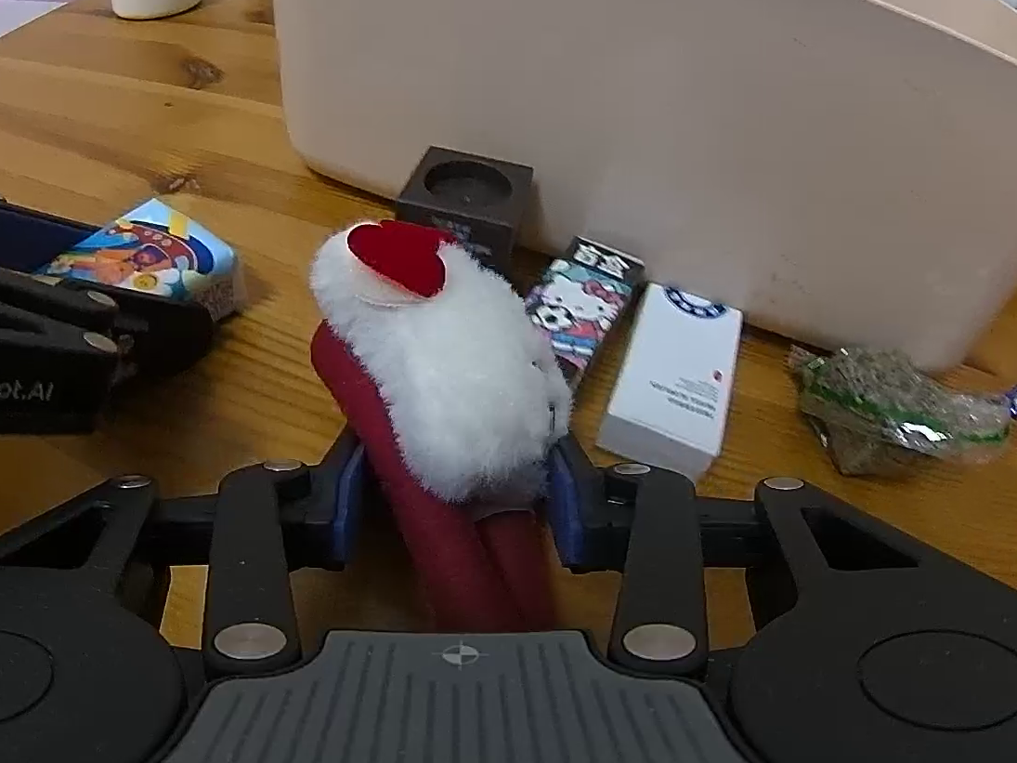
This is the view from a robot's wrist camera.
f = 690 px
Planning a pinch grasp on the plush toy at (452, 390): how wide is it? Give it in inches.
About 1.4 inches.
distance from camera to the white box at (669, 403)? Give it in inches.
About 6.8 inches.
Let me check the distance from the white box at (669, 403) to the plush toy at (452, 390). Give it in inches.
About 3.3 inches.
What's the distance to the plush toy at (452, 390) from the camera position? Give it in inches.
About 4.3 inches.
